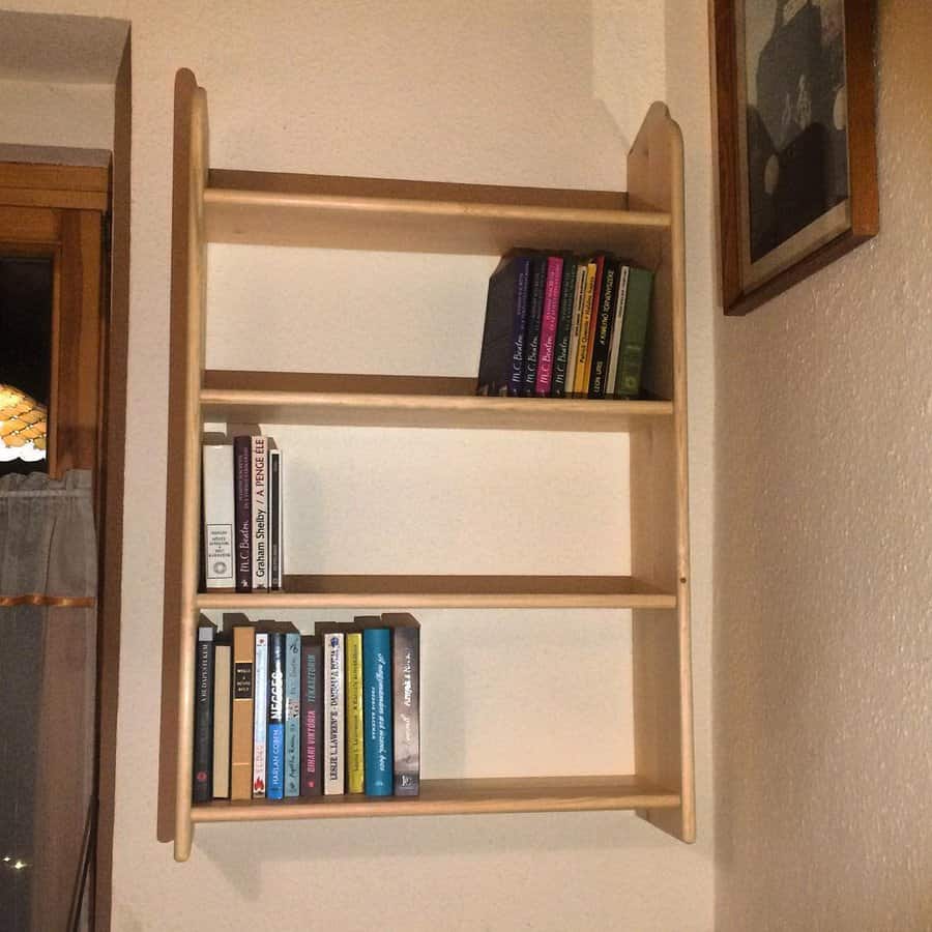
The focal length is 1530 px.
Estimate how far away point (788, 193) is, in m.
1.698
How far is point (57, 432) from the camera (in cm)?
218.2
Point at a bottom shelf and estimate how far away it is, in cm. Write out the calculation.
Location: (452, 801)
Edge pixels: (191, 813), (671, 792)
Size in the image = √((671 - 191)² + (813 - 792)²) = 480 px
Actual size ≈ 56.2 cm
Depth = focal length · actual size / size in the image = 1530 · 56.2 / 480 = 179.1 cm
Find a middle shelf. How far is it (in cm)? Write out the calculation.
Location: (445, 591)
Edge pixels: (197, 600), (673, 595)
Size in the image = √((673 - 197)² + (600 - 595)²) = 476 px
Actual size ≈ 58.5 cm
Depth = focal length · actual size / size in the image = 1530 · 58.5 / 476 = 188.0 cm
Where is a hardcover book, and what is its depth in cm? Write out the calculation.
Location: (204, 716)
Edge pixels: (202, 801), (208, 622)
Size in the image = √((208 - 202)² + (801 - 622)²) = 179 px
Actual size ≈ 20.6 cm
Depth = focal length · actual size / size in the image = 1530 · 20.6 / 179 = 176.1 cm
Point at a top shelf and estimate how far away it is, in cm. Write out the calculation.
Location: (415, 214)
Edge pixels: (204, 206), (668, 227)
Size in the image = √((668 - 204)² + (227 - 206)²) = 464 px
Actual size ≈ 56.9 cm
Depth = focal length · actual size / size in the image = 1530 · 56.9 / 464 = 187.6 cm
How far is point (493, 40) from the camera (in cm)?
201.7
